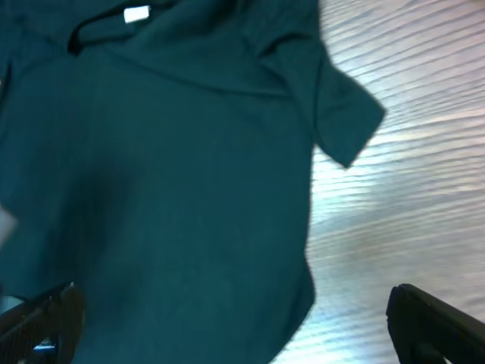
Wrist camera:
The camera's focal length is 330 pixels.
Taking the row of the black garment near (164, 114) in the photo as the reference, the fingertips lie below it.
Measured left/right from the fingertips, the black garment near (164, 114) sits 8cm to the left.
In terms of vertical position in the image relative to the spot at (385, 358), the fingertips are further up.
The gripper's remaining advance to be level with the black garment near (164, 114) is 30cm.
